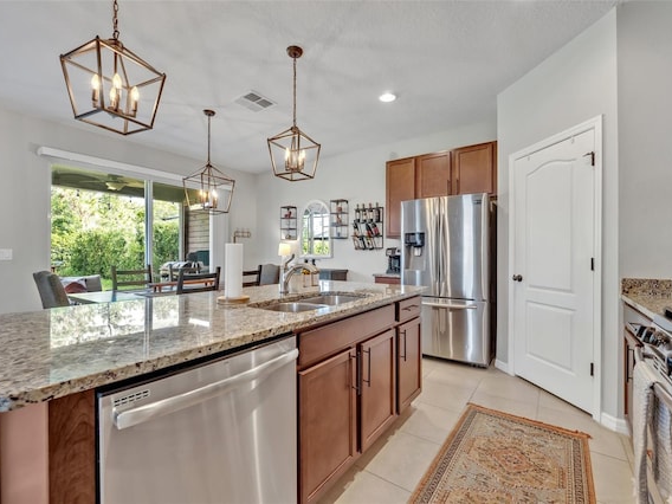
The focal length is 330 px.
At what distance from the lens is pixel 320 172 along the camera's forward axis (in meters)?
5.74

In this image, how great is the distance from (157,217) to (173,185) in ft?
1.91

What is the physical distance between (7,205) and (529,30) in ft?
17.8

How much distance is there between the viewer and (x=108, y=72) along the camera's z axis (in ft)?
10.1

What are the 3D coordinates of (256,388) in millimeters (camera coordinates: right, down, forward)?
(-276, 475, 1159)

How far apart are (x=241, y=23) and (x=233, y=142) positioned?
264 cm

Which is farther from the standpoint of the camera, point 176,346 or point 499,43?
point 499,43

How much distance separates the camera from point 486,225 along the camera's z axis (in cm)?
321

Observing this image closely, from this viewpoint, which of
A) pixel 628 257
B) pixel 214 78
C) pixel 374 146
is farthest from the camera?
pixel 374 146

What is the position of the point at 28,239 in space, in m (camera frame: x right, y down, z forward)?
(-3.59, -0.15, 3.97)

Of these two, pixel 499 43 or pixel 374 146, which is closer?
pixel 499 43

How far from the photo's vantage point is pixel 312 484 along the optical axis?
4.68ft

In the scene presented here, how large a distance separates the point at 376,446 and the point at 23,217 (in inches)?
182

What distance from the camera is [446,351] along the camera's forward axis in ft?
11.3

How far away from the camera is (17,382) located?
2.32 feet

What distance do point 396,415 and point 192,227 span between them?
4972 millimetres

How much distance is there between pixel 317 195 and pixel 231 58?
10.1 feet

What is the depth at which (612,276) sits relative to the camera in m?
2.20

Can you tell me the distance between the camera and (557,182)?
2595 mm

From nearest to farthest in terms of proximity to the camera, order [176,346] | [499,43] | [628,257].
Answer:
[176,346] → [628,257] → [499,43]

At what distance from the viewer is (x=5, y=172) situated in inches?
150

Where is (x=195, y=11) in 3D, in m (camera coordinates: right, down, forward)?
(-0.93, -1.61, 2.23)
